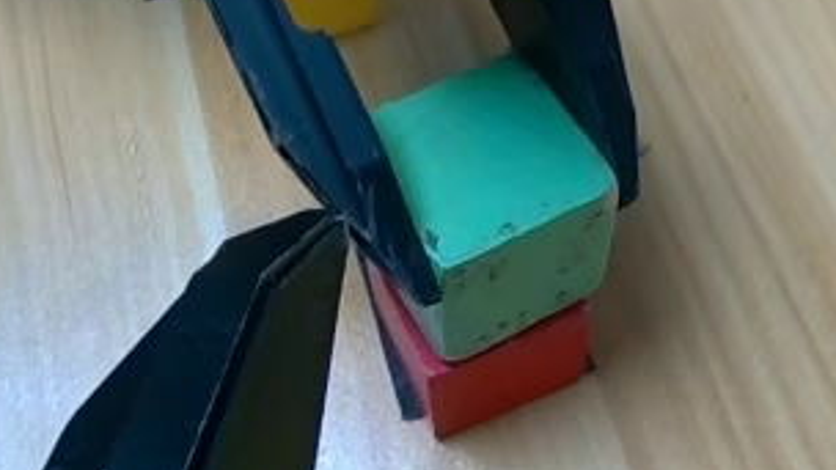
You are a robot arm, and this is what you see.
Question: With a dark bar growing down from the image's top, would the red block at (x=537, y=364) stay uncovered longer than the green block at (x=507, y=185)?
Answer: Yes

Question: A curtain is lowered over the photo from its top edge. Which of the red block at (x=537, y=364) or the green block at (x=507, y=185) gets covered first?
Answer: The green block

